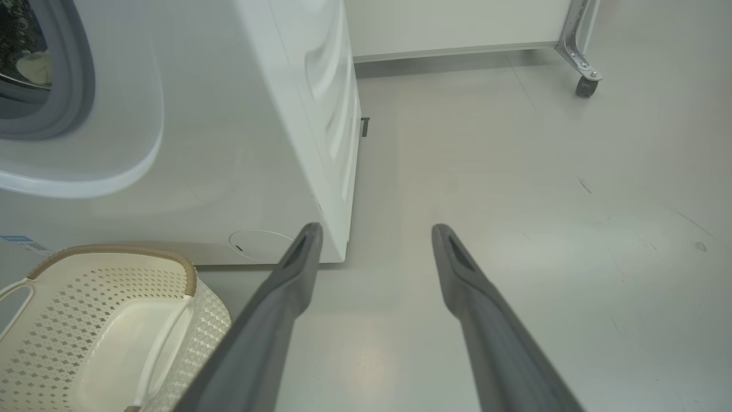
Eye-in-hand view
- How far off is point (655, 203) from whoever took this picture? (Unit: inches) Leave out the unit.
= 18.5
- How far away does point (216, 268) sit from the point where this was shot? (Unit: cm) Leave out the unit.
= 48.5
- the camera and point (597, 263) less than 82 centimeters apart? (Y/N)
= Y
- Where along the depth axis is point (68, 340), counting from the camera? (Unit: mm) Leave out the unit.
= 385
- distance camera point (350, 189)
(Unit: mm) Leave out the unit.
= 509
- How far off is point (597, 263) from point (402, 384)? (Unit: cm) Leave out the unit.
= 34.3
